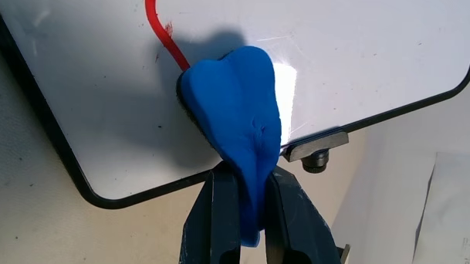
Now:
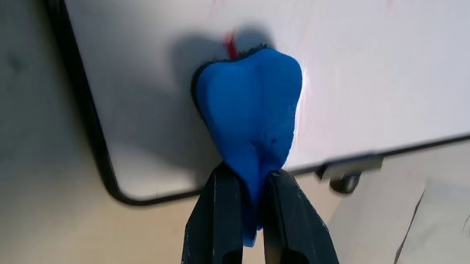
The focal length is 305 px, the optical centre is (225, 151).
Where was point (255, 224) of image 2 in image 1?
on the gripper
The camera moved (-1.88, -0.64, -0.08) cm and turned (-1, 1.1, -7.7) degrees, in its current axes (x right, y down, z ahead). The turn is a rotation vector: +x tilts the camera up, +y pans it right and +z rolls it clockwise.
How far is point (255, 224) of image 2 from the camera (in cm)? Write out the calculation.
Match in image 1: it moves with the camera, so can't triangulate
Depth by eye: about 11.2 cm
